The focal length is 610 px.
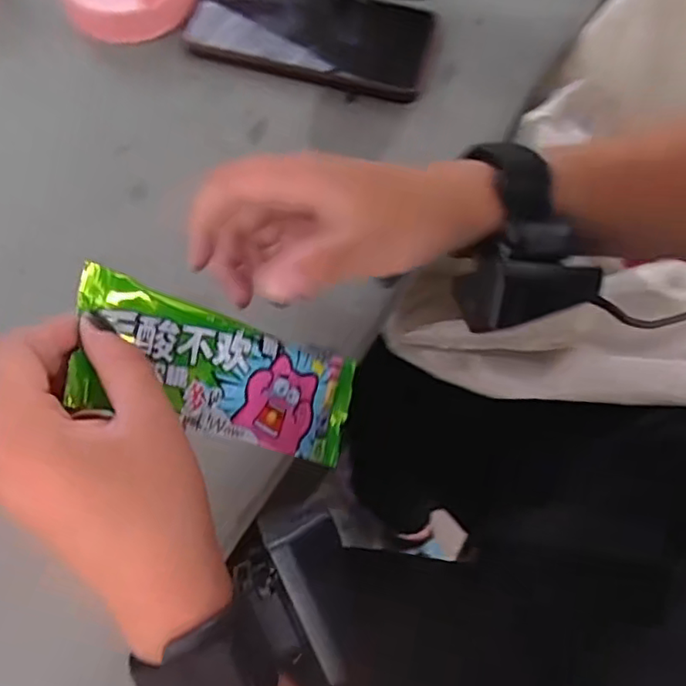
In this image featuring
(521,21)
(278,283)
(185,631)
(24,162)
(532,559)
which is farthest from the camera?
(521,21)

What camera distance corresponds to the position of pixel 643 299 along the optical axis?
1.432ft

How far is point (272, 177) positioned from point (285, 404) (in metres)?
0.104

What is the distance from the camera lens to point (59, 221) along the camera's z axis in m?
0.440

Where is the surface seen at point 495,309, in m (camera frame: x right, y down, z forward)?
(0.069, -0.013, 0.287)

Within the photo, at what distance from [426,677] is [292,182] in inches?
10.52

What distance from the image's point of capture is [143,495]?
203 mm

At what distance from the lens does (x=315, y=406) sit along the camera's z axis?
0.313 metres

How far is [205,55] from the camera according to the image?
17.49 inches

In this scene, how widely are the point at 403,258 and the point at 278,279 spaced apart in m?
0.060

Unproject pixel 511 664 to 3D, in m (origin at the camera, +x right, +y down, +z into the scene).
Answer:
(0.090, 0.173, 0.313)

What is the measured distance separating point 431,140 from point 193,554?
33.7cm

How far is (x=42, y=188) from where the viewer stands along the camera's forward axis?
437mm

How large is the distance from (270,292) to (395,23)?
0.968 ft

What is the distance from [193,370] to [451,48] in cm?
31.9

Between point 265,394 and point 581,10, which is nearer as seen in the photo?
point 265,394

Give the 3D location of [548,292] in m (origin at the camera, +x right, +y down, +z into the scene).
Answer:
(0.095, -0.021, 0.297)

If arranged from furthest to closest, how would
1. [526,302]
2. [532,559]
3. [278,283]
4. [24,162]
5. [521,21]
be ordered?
1. [521,21]
2. [24,162]
3. [532,559]
4. [526,302]
5. [278,283]

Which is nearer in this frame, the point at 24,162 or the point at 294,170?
the point at 294,170

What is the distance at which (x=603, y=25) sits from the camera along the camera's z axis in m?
0.460

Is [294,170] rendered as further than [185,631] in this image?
Yes

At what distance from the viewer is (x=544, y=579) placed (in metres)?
0.336

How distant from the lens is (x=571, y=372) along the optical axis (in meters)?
0.437
